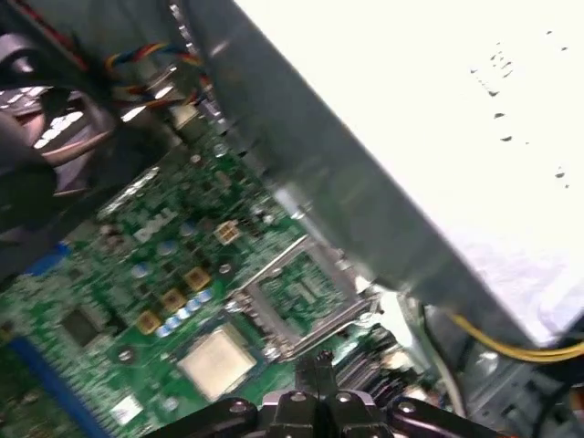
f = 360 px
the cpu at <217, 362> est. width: 3.7 centimeters
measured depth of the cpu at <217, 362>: 20.4 centimeters
